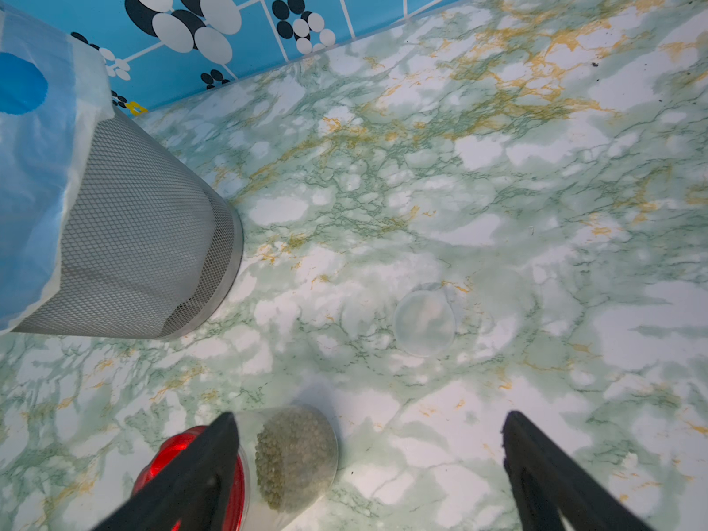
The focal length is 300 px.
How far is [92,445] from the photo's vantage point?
1.142 ft

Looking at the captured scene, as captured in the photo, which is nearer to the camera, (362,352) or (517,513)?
(517,513)

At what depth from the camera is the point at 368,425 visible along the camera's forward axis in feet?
0.854

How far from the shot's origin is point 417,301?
10.84 inches

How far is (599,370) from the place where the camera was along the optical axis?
220 mm

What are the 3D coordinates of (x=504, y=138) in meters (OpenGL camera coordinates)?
(0.158, 0.124, -0.305)

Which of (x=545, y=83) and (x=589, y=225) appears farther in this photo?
(x=545, y=83)

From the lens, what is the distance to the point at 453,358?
0.255 metres

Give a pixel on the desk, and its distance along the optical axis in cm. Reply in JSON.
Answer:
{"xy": [519, 183], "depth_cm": 28.5}

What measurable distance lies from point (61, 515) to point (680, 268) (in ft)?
2.061

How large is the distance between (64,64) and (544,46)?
1.396 ft

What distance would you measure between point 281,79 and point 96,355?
43.8 cm

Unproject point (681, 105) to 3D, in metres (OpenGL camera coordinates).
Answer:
(0.302, 0.138, -0.260)

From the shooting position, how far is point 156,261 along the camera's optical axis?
0.280 meters

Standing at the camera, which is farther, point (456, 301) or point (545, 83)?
point (545, 83)

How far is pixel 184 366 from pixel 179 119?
386 mm

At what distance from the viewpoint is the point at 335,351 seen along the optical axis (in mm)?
291

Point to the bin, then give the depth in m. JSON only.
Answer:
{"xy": [142, 239], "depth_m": 0.262}

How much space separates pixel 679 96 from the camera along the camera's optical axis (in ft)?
0.863
